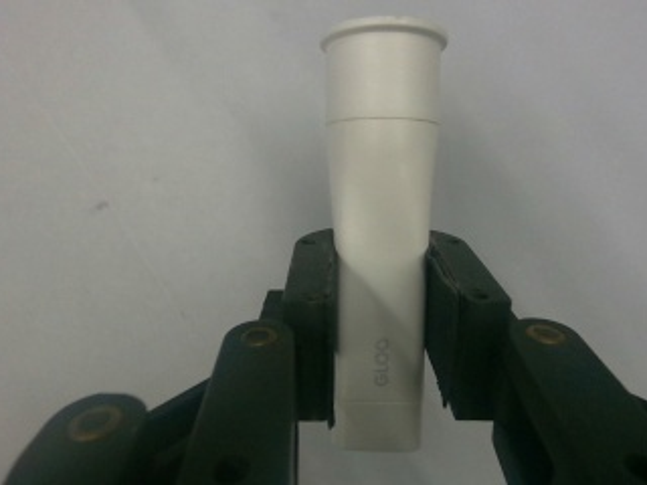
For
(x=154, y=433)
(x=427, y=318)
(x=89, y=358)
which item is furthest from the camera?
(x=89, y=358)

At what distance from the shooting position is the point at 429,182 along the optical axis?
0.09m

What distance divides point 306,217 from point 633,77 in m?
0.12

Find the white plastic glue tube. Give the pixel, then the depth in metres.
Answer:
(381, 225), 0.089 metres

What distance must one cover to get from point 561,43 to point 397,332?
12.1cm

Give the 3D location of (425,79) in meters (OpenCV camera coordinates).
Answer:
(0.020, -0.032, 0.086)

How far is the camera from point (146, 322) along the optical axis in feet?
0.45

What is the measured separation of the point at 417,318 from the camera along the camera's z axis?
92 millimetres

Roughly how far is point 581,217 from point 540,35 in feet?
0.21

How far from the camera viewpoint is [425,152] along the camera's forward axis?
88mm

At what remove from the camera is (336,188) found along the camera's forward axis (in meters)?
0.09

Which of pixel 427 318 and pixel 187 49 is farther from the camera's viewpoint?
pixel 187 49

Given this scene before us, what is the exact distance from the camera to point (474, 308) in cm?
7.4

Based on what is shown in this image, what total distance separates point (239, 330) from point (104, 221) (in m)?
0.09

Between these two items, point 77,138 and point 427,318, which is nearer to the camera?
point 427,318

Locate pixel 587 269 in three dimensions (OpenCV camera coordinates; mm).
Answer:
(85, 9, 138)

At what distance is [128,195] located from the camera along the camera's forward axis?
14.2cm

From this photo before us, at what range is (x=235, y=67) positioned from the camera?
0.478 ft
